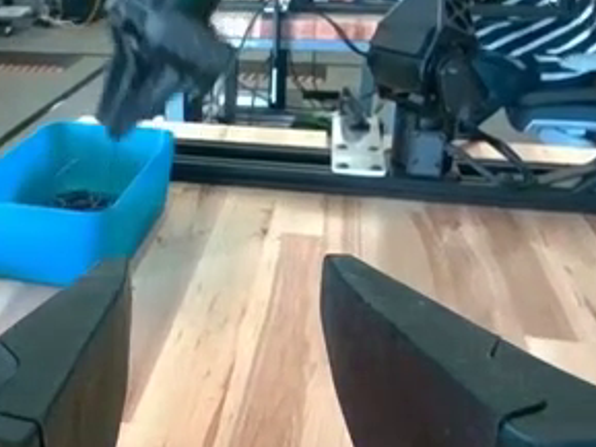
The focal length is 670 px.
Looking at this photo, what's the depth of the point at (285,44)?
The point at (285,44) sits 1635 millimetres from the camera.
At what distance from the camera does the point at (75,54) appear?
The distance from the camera to the point at (75,54) is 4734 millimetres.
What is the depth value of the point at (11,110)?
Relative to the camera, the point at (11,110) sits at a depth of 3561 millimetres.
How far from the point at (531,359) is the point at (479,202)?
Taking depth into account, the point at (479,202) and the point at (531,359) are 586 millimetres apart.
